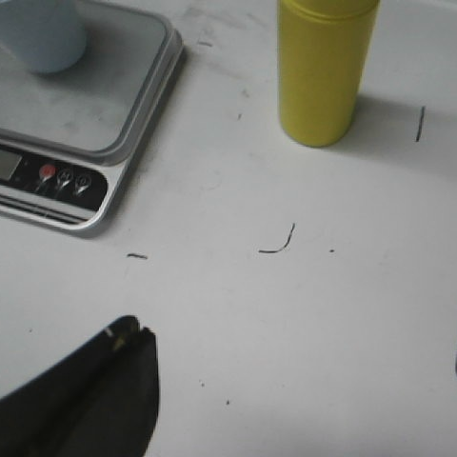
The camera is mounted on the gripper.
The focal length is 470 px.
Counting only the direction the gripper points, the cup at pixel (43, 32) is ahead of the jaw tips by 252 millimetres.
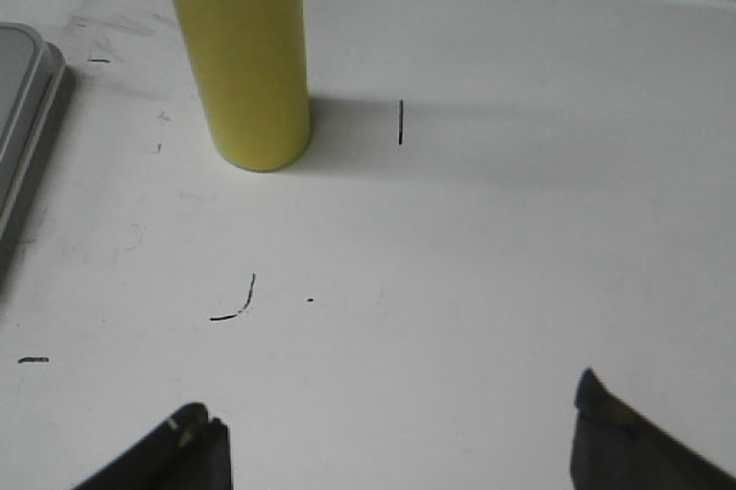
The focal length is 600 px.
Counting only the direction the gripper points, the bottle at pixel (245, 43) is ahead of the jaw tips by 212 millimetres.
